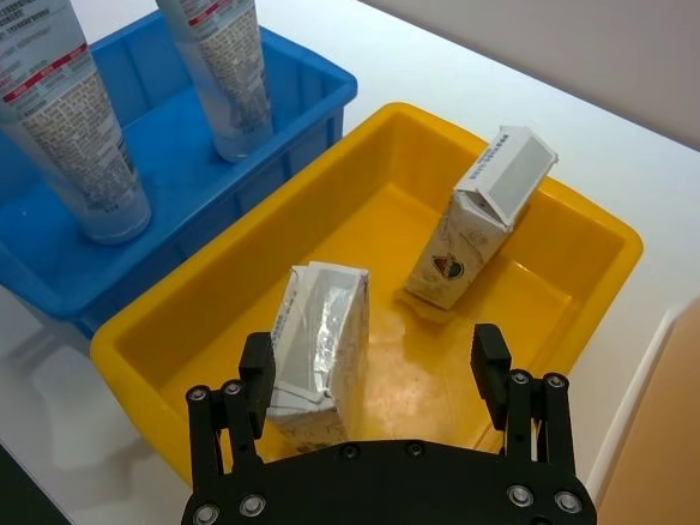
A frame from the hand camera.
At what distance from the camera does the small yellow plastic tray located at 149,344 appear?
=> 237 mm from the camera.
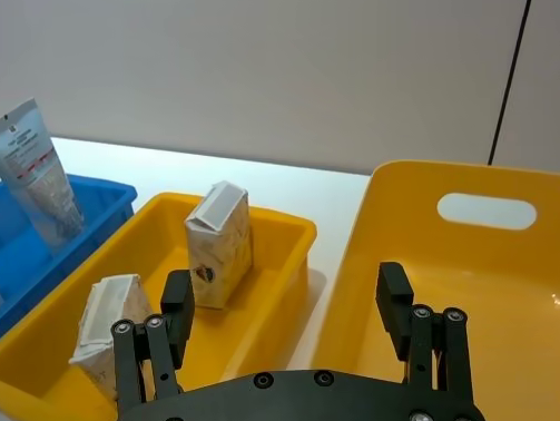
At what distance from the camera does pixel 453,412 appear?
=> 110 mm from the camera.
